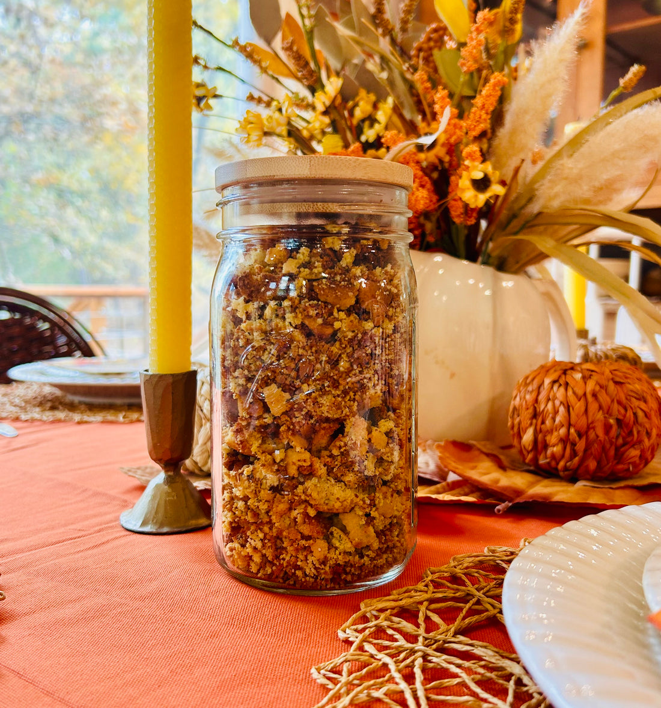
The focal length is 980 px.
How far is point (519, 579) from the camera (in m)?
0.37
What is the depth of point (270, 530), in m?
0.42
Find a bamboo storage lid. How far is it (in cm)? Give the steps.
Position in the image: (315, 171)
Edges: (216, 169), (412, 171)
Size in the image = √((412 − 216)² + (171 − 169)²) = 196 px
True size ≈ 8.5 cm
Distance from the camera = focal length × true size / size in the image = 980 × 8.5 / 196 = 42.5 cm
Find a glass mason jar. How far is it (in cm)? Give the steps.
Position in the image: (312, 375)
Edges: (312, 159), (312, 594)
Size in the image = 594 − 159 = 435 px
True size ≈ 18.8 cm
Distance from the camera = focal length × true size / size in the image = 980 × 18.8 / 435 = 42.4 cm
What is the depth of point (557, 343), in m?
0.61
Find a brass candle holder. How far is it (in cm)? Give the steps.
Position in the image: (170, 456)
Edges: (167, 532), (170, 374)
Size in the image = √((170 − 167)² + (532 − 374)²) = 158 px
True size ≈ 7.8 cm
Distance from the camera = focal length × true size / size in the image = 980 × 7.8 / 158 = 48.4 cm
